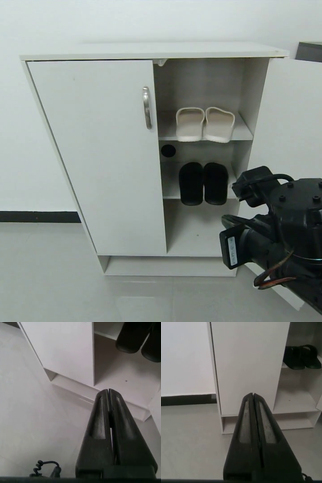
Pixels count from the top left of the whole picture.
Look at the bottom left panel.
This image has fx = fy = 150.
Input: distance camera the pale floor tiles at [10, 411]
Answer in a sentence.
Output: The camera is separated from the pale floor tiles at [10, 411] by 850 mm.
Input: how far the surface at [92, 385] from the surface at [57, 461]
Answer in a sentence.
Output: The distance of the surface at [92, 385] from the surface at [57, 461] is about 407 mm.
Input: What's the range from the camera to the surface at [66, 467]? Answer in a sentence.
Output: The surface at [66, 467] has a depth from the camera of 719 mm.
